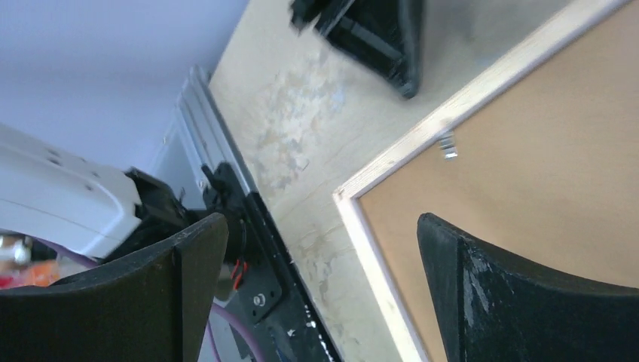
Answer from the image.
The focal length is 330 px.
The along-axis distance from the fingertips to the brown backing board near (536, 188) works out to 41 millimeters.
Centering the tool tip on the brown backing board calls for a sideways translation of 130 millimeters right.
